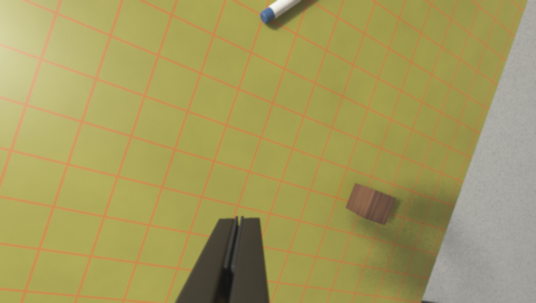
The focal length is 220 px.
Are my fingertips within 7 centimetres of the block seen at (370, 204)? Nope
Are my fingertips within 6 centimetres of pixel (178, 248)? Nope
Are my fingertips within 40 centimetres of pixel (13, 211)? Yep
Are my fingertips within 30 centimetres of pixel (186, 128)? Yep
